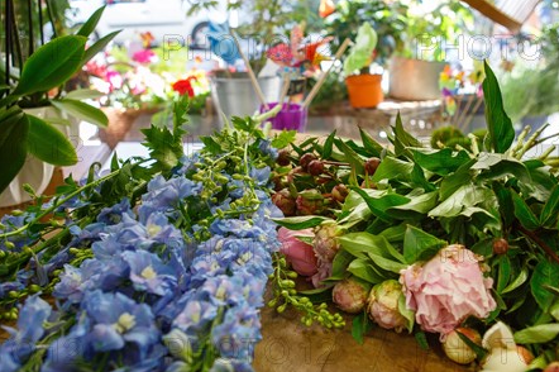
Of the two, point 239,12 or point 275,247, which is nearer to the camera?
point 275,247

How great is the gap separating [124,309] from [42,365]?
0.24ft

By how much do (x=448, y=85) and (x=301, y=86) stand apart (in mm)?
886

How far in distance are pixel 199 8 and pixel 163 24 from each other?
0.85m

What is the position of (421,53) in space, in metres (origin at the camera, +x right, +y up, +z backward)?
(0.65, 0.61, -2.67)

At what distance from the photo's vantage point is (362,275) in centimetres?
62

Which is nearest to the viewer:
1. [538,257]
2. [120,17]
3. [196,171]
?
[538,257]

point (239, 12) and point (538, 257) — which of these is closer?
point (538, 257)

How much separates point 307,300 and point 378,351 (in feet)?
0.29

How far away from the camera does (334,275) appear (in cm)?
65

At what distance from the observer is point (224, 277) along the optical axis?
513mm

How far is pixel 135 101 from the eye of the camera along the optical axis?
249 centimetres

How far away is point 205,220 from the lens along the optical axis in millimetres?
628

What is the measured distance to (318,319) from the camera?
1.93 feet

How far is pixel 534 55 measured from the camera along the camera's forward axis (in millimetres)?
2611

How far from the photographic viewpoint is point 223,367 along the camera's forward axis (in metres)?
0.45

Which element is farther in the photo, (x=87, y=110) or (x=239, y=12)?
(x=239, y=12)

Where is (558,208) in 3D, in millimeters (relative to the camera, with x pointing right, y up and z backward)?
(281, -22, -584)

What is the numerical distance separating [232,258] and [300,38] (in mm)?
1156

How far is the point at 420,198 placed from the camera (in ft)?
2.11

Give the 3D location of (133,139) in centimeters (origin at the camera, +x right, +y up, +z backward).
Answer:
(-55, 17, -219)

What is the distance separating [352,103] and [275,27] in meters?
0.47

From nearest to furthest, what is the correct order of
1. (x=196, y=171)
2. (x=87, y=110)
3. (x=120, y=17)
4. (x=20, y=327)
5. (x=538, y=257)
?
(x=20, y=327)
(x=538, y=257)
(x=196, y=171)
(x=87, y=110)
(x=120, y=17)
